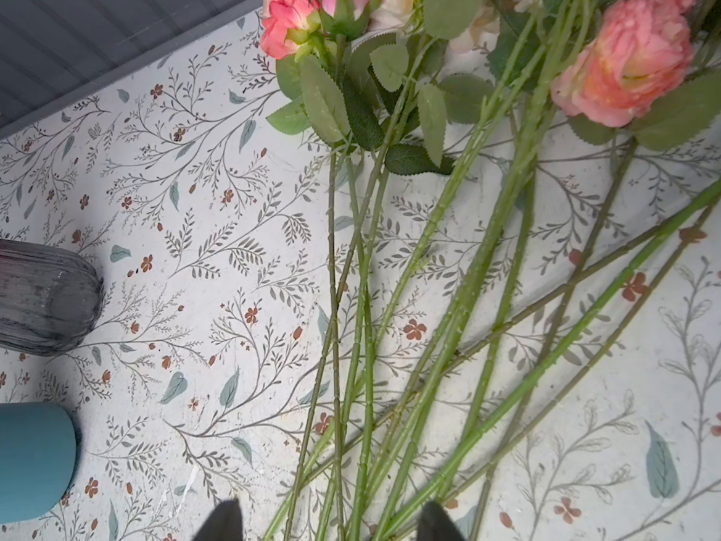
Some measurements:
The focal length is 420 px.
If this photo were mirrored left to right, would the pink bloom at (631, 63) end up on the right half?
Answer:
no
Would turning the camera left swing it away from or toward the pink bloom?
Answer:
away from
